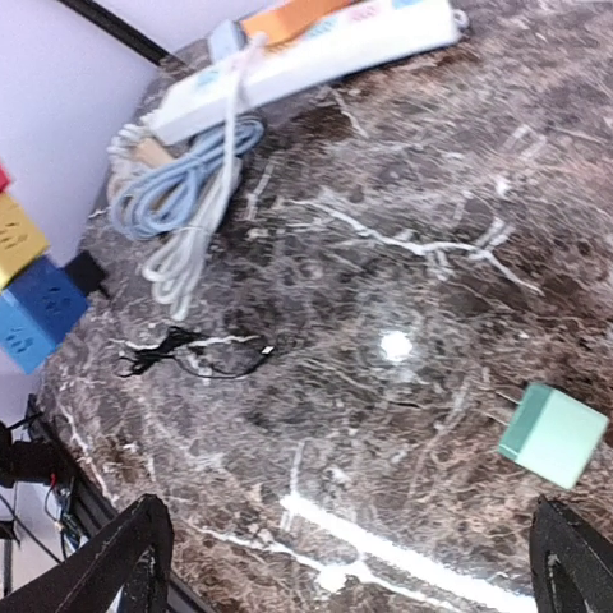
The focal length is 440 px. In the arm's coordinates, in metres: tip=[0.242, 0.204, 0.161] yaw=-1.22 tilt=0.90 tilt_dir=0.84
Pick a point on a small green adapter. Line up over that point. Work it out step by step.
Small green adapter: at (554, 433)
Where the gripper would land: (508, 476)
Offset right in the image ~ 0.030 m
Offset up in the image ~ 0.022 m
Image right, in the arm's axes = (cos(yaw), sin(yaw)) = (cos(-1.22), sin(-1.22)) = (0.344, -0.939)
Image up, in the arm's axes = (-sin(yaw), cos(yaw)) = (0.939, 0.344)
Move = offset right * image right + offset up * image up = 0.030 * (0.344, -0.939) + 0.022 * (0.939, 0.344) = (0.031, -0.021) m
Target = tip + move = (0.242, 0.204) + (0.031, -0.021) = (0.273, 0.183) m
Length of the move = sqrt(0.031**2 + (-0.021)**2) = 0.037 m
Lined up to begin with (within 0.02 m)? 0.037 >= 0.02, so no
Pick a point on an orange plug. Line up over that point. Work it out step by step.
Orange plug: at (285, 22)
Where the gripper would land: (508, 476)
Offset right in the image ~ -0.118 m
Offset up in the image ~ 0.356 m
Image right, in the arm's axes = (cos(yaw), sin(yaw)) = (cos(-1.22), sin(-1.22)) = (0.344, -0.939)
Image up, in the arm's axes = (-sin(yaw), cos(yaw)) = (0.939, 0.344)
Move = offset right * image right + offset up * image up = -0.118 * (0.344, -0.939) + 0.356 * (0.939, 0.344) = (0.294, 0.233) m
Target = tip + move = (0.242, 0.204) + (0.294, 0.233) = (0.536, 0.437) m
Length of the move = sqrt(0.294**2 + 0.233**2) = 0.375 m
Lined up to begin with (within 0.02 m)? 0.375 >= 0.02, so no
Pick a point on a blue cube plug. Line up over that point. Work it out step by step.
Blue cube plug: at (30, 319)
Where the gripper would land: (508, 476)
Offset right in the image ~ -0.265 m
Offset up in the image ~ 0.090 m
Image right, in the arm's axes = (cos(yaw), sin(yaw)) = (cos(-1.22), sin(-1.22)) = (0.344, -0.939)
Image up, in the arm's axes = (-sin(yaw), cos(yaw)) = (0.939, 0.344)
Move = offset right * image right + offset up * image up = -0.265 * (0.344, -0.939) + 0.090 * (0.939, 0.344) = (-0.007, 0.280) m
Target = tip + move = (0.242, 0.204) + (-0.007, 0.280) = (0.235, 0.484) m
Length of the move = sqrt((-0.007)**2 + 0.280**2) = 0.280 m
Lined up to begin with (within 0.02 m)? 0.280 >= 0.02, so no
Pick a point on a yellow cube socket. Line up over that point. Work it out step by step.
Yellow cube socket: at (4, 242)
Where the gripper would land: (508, 476)
Offset right in the image ~ -0.266 m
Offset up in the image ~ 0.139 m
Image right, in the arm's axes = (cos(yaw), sin(yaw)) = (cos(-1.22), sin(-1.22)) = (0.344, -0.939)
Image up, in the arm's axes = (-sin(yaw), cos(yaw)) = (0.939, 0.344)
Move = offset right * image right + offset up * image up = -0.266 * (0.344, -0.939) + 0.139 * (0.939, 0.344) = (0.039, 0.298) m
Target = tip + move = (0.242, 0.204) + (0.039, 0.298) = (0.281, 0.502) m
Length of the move = sqrt(0.039**2 + 0.298**2) = 0.301 m
Lined up to begin with (within 0.02 m)? 0.301 >= 0.02, so no
